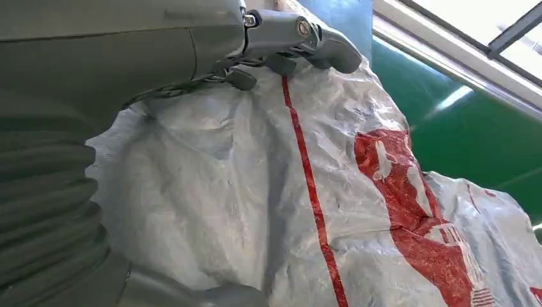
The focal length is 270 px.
Question: Depth reading at point (332,20)? Answer in a sentence.
Answer: The camera is 58.6 centimeters from point (332,20).

